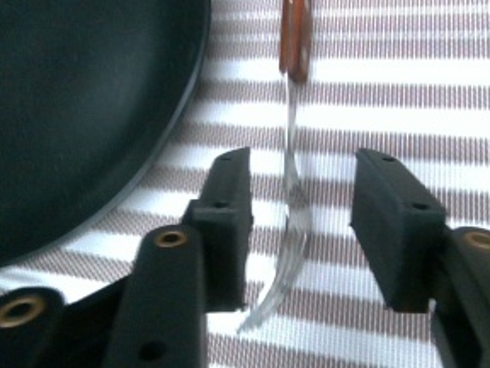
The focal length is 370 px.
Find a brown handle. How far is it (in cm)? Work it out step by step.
Pixel: (295, 29)
Edge pixels: (283, 19), (310, 20)
Size in pixels = sqrt((310 - 283)^2 + (20 - 19)^2) = 27 px
True size ≈ 1.3 cm
Depth = focal length * true size / size in pixels = 370 * 1.3 / 27 = 17.8 cm
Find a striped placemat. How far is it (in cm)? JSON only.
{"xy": [405, 94], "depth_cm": 15.7}
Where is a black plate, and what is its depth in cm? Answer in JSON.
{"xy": [58, 43], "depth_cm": 20.1}
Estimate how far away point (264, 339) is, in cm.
14.7
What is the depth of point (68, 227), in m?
0.15
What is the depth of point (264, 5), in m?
0.18
